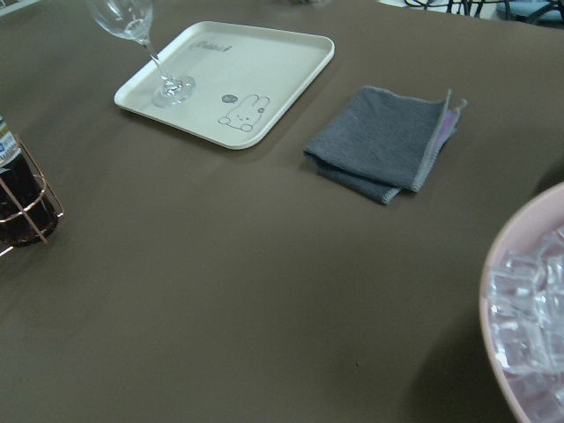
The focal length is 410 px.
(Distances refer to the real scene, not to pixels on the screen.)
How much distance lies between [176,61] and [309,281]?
0.45 metres

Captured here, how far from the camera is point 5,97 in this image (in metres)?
0.75

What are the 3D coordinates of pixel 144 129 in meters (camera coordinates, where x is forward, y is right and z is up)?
(0.564, -0.191, 0.111)

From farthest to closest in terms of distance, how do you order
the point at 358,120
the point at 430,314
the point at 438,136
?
the point at 358,120 > the point at 438,136 > the point at 430,314

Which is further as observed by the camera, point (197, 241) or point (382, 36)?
point (382, 36)

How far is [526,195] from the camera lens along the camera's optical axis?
351mm

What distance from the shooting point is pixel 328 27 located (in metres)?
0.58

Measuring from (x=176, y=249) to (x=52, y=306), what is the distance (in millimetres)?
145

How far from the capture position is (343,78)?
508 mm

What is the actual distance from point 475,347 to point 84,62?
2.505ft

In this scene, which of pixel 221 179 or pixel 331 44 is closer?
pixel 221 179

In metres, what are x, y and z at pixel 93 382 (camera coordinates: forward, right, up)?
(0.365, -0.170, -0.155)

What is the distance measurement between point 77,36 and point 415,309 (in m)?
0.83

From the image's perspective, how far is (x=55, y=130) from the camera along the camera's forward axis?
2.069ft

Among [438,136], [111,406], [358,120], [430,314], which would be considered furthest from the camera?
[358,120]

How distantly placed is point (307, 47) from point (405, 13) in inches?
5.41

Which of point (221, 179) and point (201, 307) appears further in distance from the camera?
point (221, 179)

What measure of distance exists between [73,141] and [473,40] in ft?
1.82

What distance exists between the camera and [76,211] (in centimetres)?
50.8

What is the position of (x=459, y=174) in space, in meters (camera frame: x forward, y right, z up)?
(0.382, 0.166, 0.033)

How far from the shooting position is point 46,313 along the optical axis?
426 mm

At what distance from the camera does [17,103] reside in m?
0.72

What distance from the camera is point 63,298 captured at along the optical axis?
0.43 meters
